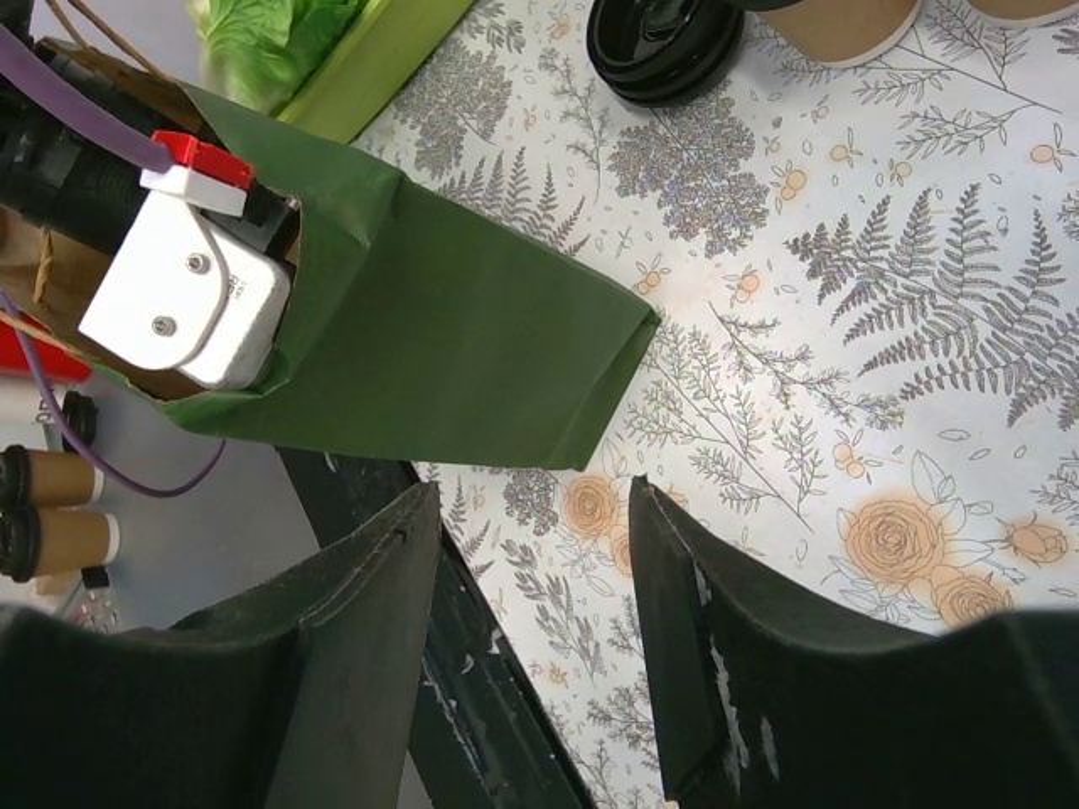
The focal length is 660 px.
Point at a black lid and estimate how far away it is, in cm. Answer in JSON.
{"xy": [21, 526], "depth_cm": 74.1}
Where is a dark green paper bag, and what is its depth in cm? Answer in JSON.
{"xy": [444, 337], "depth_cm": 27.2}
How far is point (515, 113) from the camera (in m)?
0.483
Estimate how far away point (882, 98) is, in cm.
33.7
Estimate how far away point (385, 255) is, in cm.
22.7
